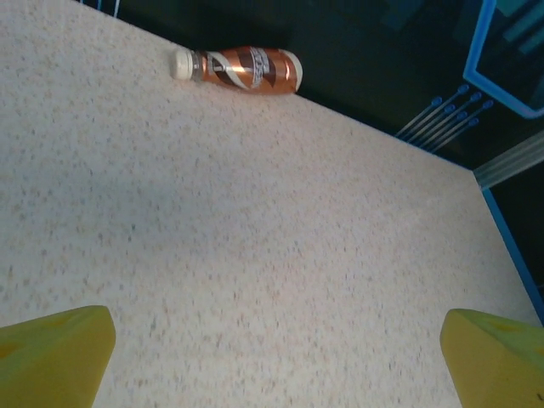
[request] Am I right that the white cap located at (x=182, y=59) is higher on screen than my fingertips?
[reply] yes
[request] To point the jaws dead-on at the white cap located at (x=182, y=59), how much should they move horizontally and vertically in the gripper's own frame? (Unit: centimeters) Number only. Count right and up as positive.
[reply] [-10.9, 4.9]
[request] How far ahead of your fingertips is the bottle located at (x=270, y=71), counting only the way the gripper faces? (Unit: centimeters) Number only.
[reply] 37.4
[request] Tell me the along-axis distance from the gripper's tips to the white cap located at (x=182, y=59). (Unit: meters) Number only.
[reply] 0.335
